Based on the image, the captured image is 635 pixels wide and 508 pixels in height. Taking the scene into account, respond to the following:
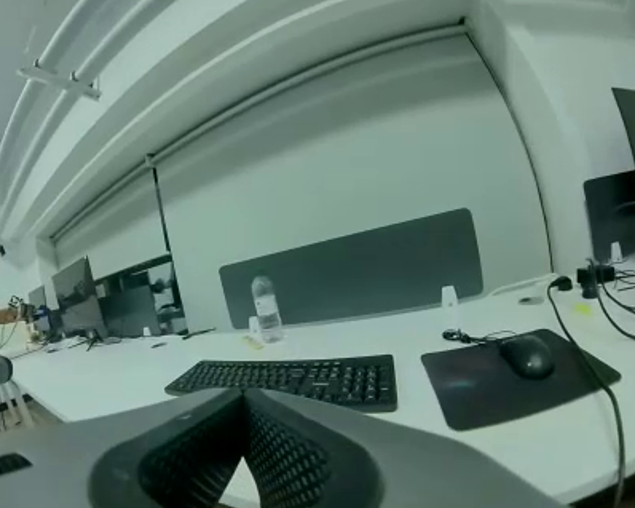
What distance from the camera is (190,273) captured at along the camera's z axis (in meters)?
1.18

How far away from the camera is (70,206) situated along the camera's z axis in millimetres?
1279

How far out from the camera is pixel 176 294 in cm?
120.9

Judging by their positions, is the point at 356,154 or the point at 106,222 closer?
the point at 356,154

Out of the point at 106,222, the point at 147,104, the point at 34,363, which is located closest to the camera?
the point at 34,363

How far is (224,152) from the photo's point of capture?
110.4cm

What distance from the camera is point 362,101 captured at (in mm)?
957

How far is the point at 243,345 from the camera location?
0.67 meters

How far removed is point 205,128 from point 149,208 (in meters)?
0.61

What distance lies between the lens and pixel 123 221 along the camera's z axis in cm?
129.8

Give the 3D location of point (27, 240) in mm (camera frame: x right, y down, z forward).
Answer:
(-3123, -224, 1449)

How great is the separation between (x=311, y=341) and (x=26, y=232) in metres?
3.29

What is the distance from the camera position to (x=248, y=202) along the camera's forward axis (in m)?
1.09

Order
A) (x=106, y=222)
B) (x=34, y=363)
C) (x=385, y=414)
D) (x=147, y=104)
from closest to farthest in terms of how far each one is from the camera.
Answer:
(x=385, y=414) → (x=34, y=363) → (x=147, y=104) → (x=106, y=222)

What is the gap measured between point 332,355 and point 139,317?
0.96 m

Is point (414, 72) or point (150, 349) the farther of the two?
point (414, 72)

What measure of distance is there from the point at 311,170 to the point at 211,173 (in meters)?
0.53

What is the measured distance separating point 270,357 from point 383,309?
352 millimetres

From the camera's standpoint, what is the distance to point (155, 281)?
124.4 centimetres

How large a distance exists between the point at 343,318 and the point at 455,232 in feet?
1.30

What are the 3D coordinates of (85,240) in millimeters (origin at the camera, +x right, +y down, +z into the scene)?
(-1934, -153, 1439)

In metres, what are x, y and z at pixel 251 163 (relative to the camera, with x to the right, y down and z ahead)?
(-0.296, -0.431, 1.075)
